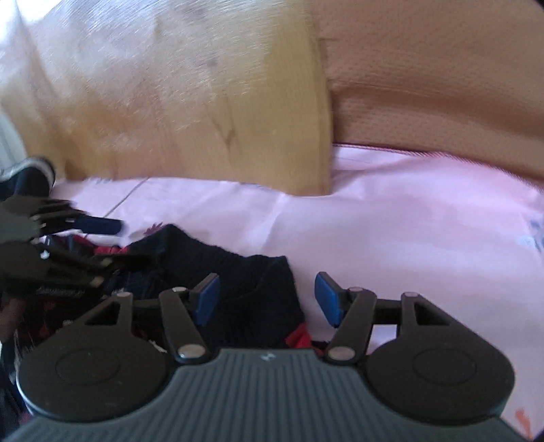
From where the picture was taken, the pink bedsheet seen at (408,221) is about 17.8 cm away.
Along the camera's viewing axis, the patterned sweater seen at (258,292) is 14.2 cm out.
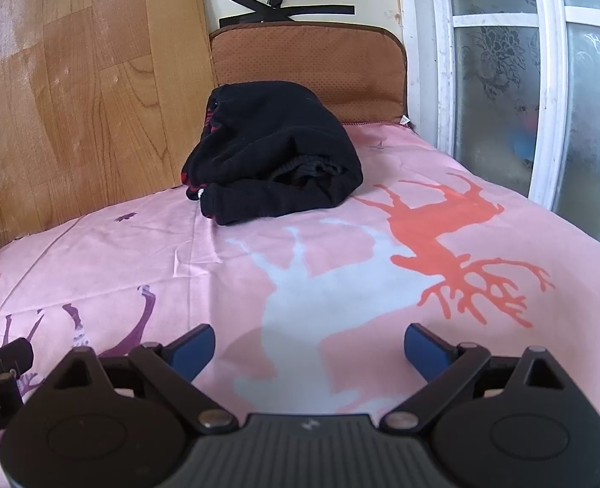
From where the picture was taken, the brown padded cushion seen at (310,66) is about 43.8 cm away.
Along the camera's viewing axis, the spot at (321,0) is 40.4 cm out.
